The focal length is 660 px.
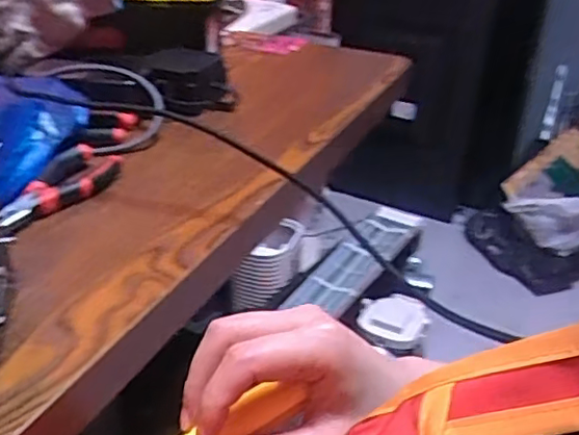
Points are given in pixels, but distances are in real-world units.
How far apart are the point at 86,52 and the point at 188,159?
0.839ft

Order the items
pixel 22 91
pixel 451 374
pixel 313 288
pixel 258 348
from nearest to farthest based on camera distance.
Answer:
pixel 451 374
pixel 258 348
pixel 22 91
pixel 313 288

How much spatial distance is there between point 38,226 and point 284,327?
0.301 m

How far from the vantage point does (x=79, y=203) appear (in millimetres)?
549

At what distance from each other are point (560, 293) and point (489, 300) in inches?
6.76

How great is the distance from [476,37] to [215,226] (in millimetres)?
1230

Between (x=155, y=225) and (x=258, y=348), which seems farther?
(x=155, y=225)

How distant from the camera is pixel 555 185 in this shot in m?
1.477

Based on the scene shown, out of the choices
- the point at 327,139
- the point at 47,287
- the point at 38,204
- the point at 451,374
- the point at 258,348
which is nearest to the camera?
the point at 451,374

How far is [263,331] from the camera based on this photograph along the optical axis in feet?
0.945

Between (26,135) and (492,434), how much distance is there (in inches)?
18.51

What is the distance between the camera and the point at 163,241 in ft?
1.661

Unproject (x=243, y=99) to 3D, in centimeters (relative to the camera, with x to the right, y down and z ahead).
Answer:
(-4.9, -12.6, 70.2)

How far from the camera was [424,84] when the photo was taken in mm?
1557

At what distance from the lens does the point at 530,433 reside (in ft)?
0.709

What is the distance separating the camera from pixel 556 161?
58.12 inches

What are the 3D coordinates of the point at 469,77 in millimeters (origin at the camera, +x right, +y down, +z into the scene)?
(456, -354, 1659)

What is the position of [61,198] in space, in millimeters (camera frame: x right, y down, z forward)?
(-188, -16, 542)

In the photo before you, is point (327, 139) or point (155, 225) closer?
point (155, 225)

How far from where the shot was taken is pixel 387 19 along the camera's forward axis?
1.245 meters

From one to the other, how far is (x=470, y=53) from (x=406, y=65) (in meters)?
0.871

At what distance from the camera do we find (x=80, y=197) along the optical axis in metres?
0.552

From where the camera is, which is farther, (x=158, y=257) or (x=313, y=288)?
(x=313, y=288)
